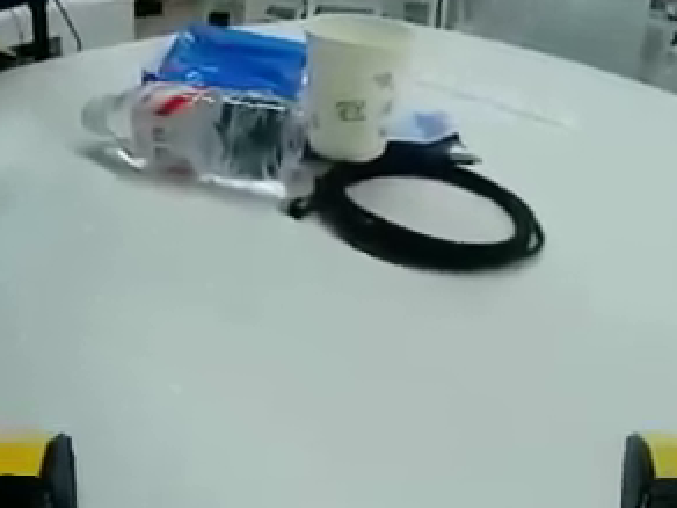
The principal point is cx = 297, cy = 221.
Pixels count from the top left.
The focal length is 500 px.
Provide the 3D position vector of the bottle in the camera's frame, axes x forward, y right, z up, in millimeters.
(302, -59, 54)
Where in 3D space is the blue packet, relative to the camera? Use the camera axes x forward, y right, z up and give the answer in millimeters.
(381, -89, 137)
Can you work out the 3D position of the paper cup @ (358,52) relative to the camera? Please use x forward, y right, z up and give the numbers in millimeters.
(272, 13, 101)
